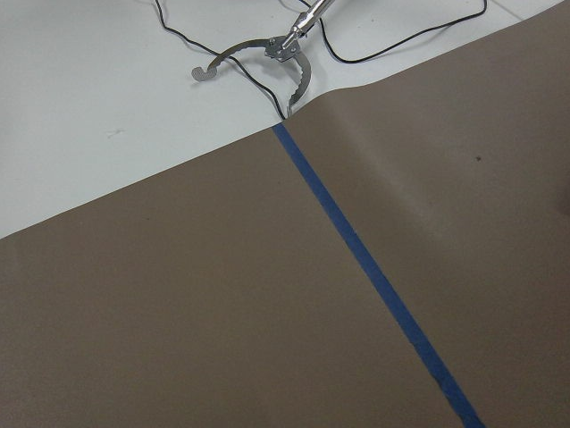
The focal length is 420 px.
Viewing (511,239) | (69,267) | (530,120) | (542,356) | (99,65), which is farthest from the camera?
(99,65)

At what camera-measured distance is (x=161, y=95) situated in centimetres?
56.7

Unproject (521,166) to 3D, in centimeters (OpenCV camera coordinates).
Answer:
(17.9, -3.6, 31.4)

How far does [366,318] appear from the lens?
10.44 inches

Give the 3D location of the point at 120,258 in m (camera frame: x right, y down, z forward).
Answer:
(-0.124, 0.034, 0.312)

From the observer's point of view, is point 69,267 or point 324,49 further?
point 324,49

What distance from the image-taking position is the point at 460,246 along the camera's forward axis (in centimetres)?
28.4

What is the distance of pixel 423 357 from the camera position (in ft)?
0.814

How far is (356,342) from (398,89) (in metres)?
0.231

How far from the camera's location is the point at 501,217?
293 millimetres

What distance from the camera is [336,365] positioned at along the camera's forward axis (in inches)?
9.92

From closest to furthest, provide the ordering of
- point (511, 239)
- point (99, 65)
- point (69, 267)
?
point (511, 239)
point (69, 267)
point (99, 65)

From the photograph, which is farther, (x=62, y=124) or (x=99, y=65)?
(x=99, y=65)

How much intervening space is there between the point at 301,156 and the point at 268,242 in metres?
0.083

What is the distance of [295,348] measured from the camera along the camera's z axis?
0.855 ft

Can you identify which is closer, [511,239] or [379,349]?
[379,349]

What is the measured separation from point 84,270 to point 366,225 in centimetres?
21.2

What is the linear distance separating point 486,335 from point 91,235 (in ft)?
0.951

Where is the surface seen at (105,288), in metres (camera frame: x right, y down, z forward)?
(-0.129, 0.054, 0.300)

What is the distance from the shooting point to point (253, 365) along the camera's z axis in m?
0.258

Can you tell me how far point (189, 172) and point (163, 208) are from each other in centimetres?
3.9

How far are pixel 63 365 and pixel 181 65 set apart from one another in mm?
452

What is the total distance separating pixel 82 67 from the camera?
622mm
